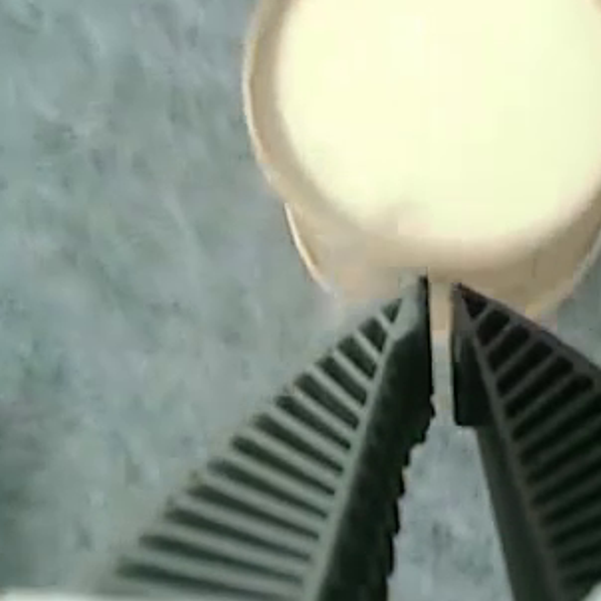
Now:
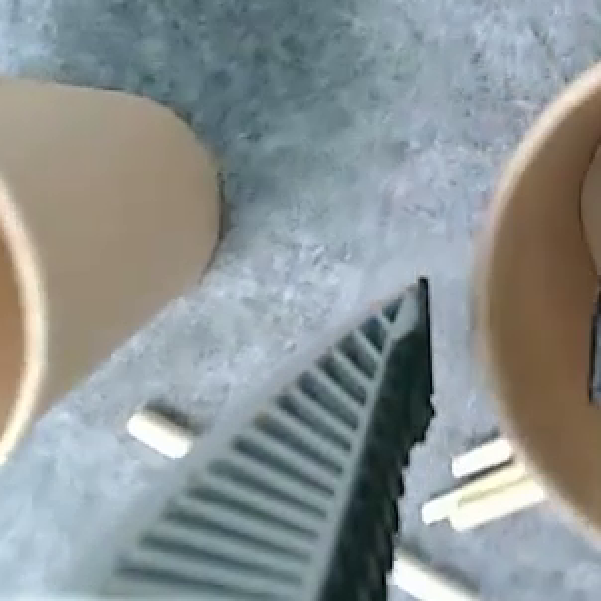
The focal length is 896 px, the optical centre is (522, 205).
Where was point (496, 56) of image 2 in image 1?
hidden
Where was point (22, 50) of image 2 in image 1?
out of view
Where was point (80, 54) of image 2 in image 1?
out of view
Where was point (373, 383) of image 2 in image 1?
on the gripper
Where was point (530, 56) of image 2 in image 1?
hidden
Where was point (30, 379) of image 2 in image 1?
out of view
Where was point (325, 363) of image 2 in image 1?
on the gripper
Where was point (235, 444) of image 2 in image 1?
on the gripper
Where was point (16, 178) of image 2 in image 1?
out of view
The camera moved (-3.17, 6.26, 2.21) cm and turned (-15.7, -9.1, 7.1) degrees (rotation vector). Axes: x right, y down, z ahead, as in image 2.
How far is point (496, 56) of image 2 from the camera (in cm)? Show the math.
Match in image 1: hidden, so can't triangulate
Depth by eye ≈ 19.5 cm
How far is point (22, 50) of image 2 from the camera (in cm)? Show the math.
Match in image 1: out of view, so can't triangulate
Depth by eye ≈ 20.6 cm
